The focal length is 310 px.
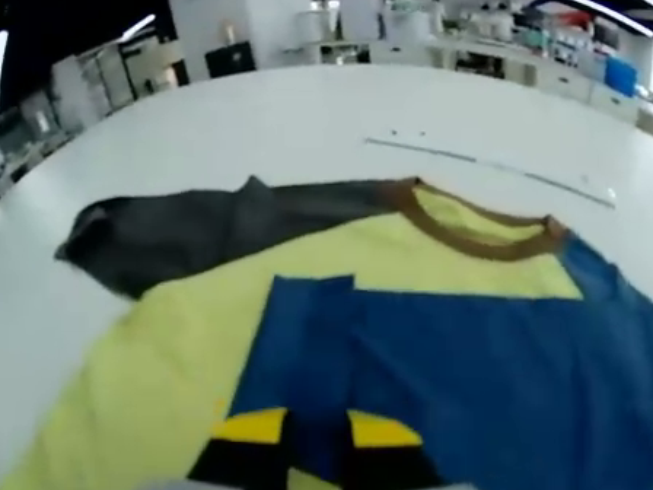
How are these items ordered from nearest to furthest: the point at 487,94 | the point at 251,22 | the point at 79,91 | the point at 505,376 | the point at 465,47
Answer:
the point at 505,376 → the point at 487,94 → the point at 465,47 → the point at 251,22 → the point at 79,91

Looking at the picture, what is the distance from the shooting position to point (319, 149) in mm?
328

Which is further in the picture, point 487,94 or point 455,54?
point 455,54

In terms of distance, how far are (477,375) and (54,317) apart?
31.6 centimetres

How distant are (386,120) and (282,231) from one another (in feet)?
0.817

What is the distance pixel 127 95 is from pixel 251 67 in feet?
11.748

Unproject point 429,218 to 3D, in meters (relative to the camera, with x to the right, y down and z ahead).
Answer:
(0.073, -0.020, 0.209)

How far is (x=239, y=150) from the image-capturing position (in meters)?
0.360

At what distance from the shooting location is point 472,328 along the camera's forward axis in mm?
140

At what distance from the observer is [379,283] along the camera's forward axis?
17.1cm

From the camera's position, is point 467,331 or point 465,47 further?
point 465,47

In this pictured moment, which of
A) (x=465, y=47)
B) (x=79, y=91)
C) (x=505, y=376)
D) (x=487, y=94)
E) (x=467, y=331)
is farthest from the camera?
(x=79, y=91)

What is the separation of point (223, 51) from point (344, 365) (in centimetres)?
262.4

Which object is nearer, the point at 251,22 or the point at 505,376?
the point at 505,376

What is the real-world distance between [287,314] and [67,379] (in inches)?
6.56

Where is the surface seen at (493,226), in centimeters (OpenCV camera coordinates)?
(11.9, -1.5, 19.7)

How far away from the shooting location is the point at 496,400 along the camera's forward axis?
109 millimetres

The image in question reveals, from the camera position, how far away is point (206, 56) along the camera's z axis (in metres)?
2.091

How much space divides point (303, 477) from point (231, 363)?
2.67 inches

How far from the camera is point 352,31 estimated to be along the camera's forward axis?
1.878 metres

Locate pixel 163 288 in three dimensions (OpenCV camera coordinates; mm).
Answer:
(-108, 27, 184)

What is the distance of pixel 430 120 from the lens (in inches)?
14.53

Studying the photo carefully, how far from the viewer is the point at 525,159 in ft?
0.899
